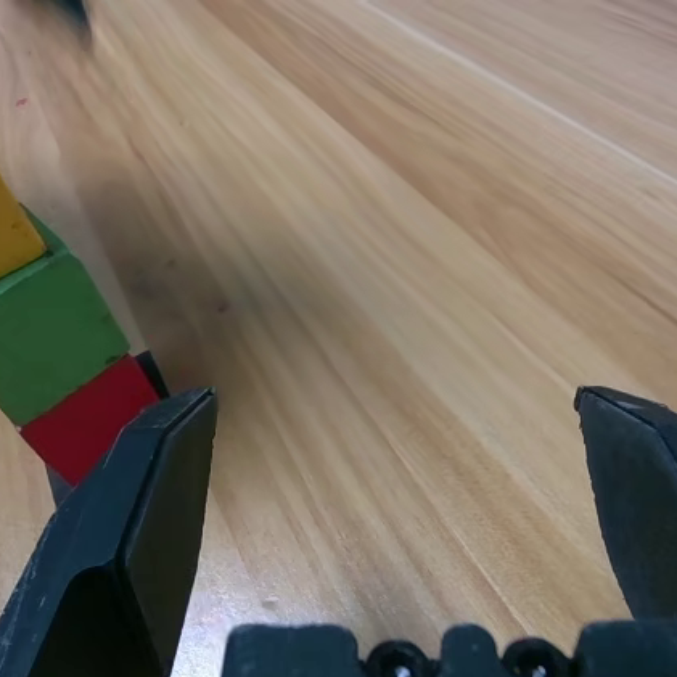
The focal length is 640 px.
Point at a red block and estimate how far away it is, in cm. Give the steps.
Pixel: (73, 434)
Edges: (44, 461), (142, 372)
Apparent size = √((142 − 44)² + (461 − 372)²) = 132 px
Real size ≈ 4.0 cm
Depth = focal length × real size / apparent size = 640 × 4.0 / 132 = 19.4 cm
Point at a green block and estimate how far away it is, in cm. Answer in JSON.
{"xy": [34, 336], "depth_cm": 16.9}
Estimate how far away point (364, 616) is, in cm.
17.1
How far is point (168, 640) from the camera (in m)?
0.093
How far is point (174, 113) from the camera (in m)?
0.376
